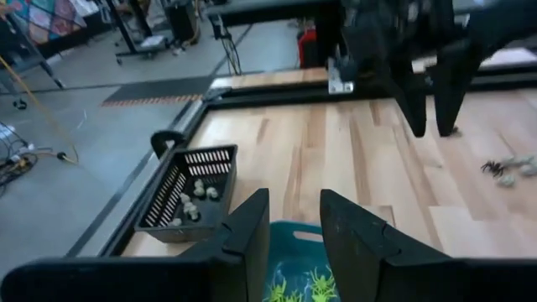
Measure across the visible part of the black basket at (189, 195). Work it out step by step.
Physical span ≈ 15.9 cm
Opposite edges: (170, 241), (219, 146)
Apparent span = √((219 − 170)² + (241 − 146)²) = 107 px
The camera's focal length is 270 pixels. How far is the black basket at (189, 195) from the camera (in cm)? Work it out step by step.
Distance = focal length × physical span ÷ apparent span = 270 × 15.9 ÷ 107 = 40.1 cm
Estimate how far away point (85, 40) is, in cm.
502.1
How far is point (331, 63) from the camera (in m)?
0.671
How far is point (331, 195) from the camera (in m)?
0.099
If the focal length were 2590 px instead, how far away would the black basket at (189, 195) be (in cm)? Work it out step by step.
Distance = focal length × physical span ÷ apparent span = 2590 × 15.9 ÷ 107 = 384.9 cm
